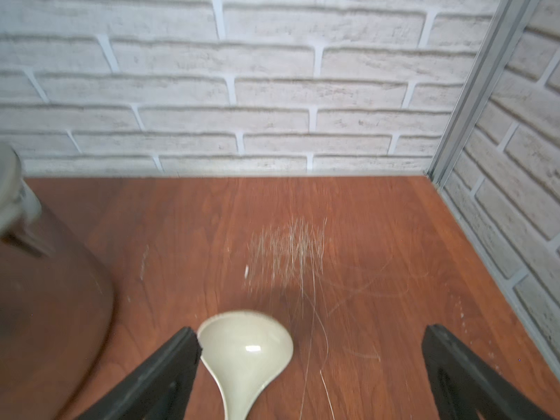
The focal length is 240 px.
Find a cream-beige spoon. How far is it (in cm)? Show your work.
Location: (246, 342)
Opposite edges: (212, 374), (292, 342)
Span in the image = √((292 − 212)² + (374 − 342)²) = 86 px
Real span ≈ 7.8 cm
Distance = focal length × real span / span in the image = 240 × 7.8 / 86 = 21.8 cm
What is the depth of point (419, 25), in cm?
35.9
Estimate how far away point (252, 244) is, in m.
0.34
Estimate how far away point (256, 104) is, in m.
0.43
